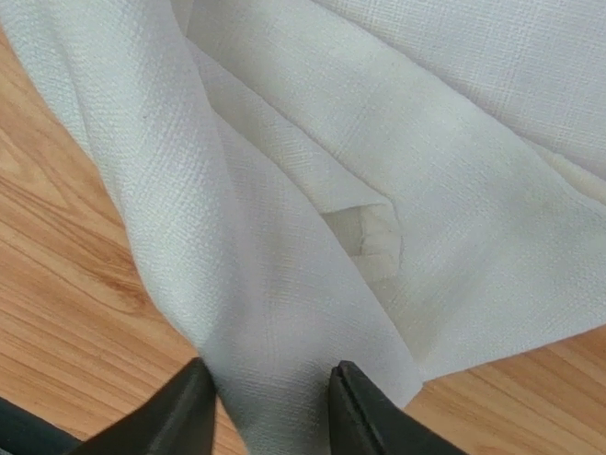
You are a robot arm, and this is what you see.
<question>The napkin near (464,141) sideways from the fingers: how far?</question>
<answer>right: 0.050 meters</answer>
<question>The napkin near (464,141) — depth?</question>
<answer>0.152 meters</answer>
